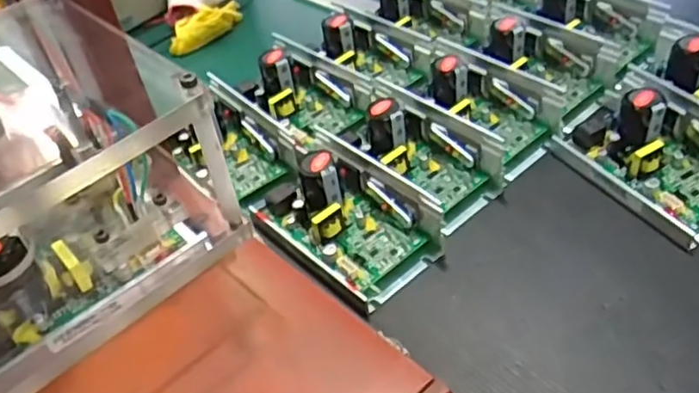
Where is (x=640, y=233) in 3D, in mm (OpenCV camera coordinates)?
(200, 25, 446)

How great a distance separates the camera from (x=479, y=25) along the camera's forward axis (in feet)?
2.045

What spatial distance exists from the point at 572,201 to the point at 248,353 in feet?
0.904

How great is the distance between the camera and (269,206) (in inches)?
18.94

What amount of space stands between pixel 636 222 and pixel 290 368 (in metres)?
0.277

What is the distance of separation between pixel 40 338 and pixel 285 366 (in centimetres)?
11.8

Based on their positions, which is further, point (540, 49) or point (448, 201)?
point (540, 49)

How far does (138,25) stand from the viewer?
89.0 centimetres

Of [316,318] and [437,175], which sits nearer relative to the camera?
[316,318]

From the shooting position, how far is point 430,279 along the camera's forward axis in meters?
0.439

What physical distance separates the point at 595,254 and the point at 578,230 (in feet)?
0.073

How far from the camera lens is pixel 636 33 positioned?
0.577 m

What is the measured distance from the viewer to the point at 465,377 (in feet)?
1.259

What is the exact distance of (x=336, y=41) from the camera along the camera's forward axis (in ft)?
1.958

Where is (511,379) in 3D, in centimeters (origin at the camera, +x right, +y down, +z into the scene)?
(9.6, 10.8, 38.2)

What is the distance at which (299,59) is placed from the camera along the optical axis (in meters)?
0.584

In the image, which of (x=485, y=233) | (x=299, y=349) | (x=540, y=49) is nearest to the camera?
(x=299, y=349)

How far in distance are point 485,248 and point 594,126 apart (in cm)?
12.8

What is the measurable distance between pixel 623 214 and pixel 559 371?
13.9 centimetres

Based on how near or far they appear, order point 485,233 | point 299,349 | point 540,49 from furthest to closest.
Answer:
point 540,49, point 485,233, point 299,349

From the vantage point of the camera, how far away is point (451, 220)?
0.472 m

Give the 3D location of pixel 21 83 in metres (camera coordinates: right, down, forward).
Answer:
(-0.171, -0.059, 0.339)

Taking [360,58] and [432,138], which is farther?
[360,58]
